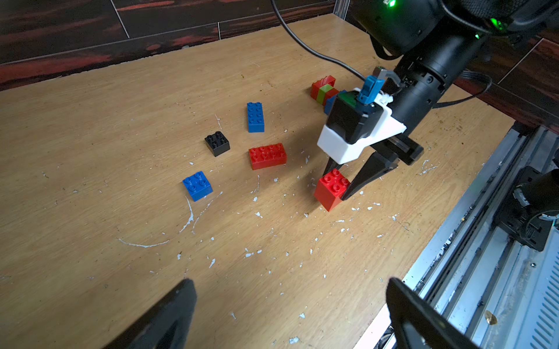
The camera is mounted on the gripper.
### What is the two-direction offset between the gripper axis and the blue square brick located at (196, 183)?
13.6 centimetres left, 5.8 centimetres down

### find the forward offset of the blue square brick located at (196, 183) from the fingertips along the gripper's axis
20.2 centimetres

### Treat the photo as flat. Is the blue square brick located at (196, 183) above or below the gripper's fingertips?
above

